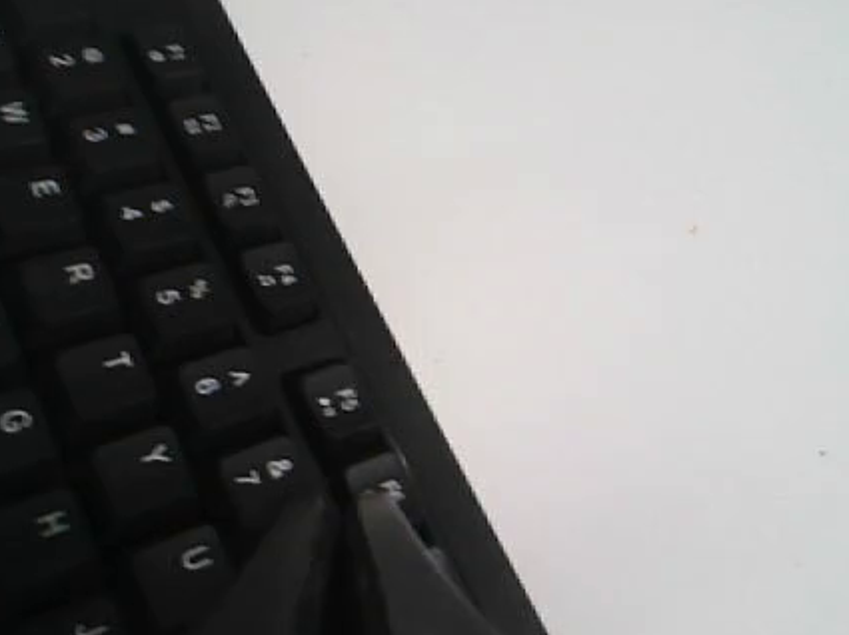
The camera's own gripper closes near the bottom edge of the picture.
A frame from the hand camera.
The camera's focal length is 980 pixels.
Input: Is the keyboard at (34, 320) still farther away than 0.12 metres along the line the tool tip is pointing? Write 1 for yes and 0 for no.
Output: 0
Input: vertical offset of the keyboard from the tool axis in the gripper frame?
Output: 0.017 metres up
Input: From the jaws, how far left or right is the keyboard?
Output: 0.051 metres to the left
